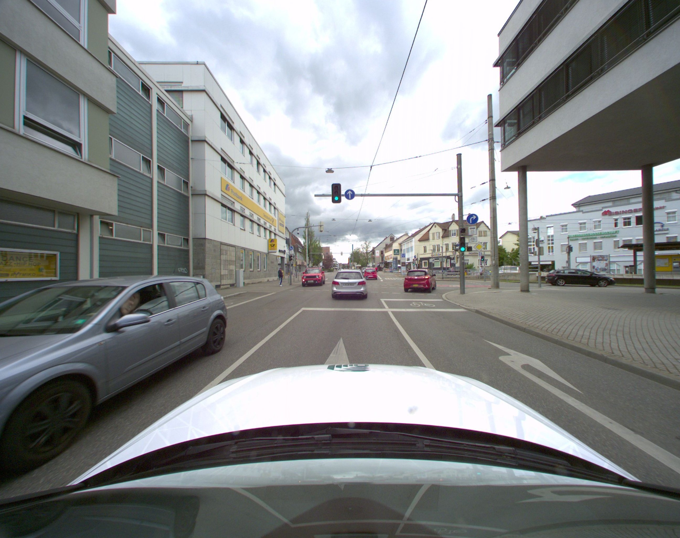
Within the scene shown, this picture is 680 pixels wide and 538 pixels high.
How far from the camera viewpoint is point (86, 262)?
9.75 m

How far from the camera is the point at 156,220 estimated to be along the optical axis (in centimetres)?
1353

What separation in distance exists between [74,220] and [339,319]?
10.5m

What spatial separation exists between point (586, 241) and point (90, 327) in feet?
184

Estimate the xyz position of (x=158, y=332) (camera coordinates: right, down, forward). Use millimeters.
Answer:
(-2393, 827, 3272)

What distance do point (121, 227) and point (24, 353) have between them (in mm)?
12314

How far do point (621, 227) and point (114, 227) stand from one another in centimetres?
5714

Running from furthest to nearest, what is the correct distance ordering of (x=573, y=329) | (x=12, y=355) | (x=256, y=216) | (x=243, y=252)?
(x=256, y=216) → (x=243, y=252) → (x=573, y=329) → (x=12, y=355)

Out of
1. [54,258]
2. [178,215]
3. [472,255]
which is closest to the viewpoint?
[54,258]

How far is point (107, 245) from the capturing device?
10730mm

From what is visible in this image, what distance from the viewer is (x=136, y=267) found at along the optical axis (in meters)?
12.2

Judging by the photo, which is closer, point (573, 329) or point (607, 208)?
point (573, 329)

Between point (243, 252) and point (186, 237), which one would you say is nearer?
point (186, 237)

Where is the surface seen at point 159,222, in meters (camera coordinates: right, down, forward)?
(-10.19, -2.44, 14.03)

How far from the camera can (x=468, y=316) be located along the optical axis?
324 inches

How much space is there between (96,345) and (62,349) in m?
0.25

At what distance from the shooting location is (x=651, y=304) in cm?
973

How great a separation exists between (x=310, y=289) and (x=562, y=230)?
4631cm

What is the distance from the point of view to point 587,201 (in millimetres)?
41223

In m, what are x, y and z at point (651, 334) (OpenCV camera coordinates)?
(6.73, 1.44, 5.59)

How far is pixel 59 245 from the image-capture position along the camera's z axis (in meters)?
8.90

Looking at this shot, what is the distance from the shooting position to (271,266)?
32705 mm
